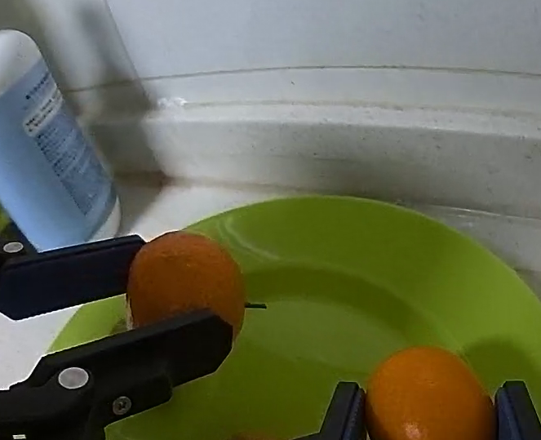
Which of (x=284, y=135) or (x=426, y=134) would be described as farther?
(x=284, y=135)

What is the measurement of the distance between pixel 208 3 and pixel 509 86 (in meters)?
0.14

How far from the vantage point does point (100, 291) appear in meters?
0.16

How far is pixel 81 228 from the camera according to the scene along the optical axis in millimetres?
265

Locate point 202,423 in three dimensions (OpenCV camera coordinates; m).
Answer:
(-0.029, 0.074, 0.179)

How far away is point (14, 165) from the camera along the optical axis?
9.05 inches

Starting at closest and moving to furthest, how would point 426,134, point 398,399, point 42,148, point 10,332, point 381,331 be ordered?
point 398,399
point 381,331
point 426,134
point 42,148
point 10,332

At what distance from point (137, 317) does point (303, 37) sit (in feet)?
0.45

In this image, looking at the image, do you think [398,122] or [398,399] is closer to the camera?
[398,399]

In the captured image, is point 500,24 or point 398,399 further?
point 500,24

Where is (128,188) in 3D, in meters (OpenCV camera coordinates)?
(-0.095, -0.021, 0.324)

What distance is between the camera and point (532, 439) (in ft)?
0.26

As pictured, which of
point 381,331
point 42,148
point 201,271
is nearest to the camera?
point 201,271

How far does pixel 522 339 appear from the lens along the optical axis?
0.14m

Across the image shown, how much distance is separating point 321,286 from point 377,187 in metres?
0.06

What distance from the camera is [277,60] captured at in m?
0.23

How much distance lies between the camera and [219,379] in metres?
0.19

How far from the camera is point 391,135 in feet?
0.68

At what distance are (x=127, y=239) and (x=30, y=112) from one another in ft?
0.37

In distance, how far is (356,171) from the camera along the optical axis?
0.23 meters

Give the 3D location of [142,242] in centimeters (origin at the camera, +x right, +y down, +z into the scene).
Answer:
(-4.3, 0.7, 16.5)

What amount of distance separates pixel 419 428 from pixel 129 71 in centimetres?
25.6
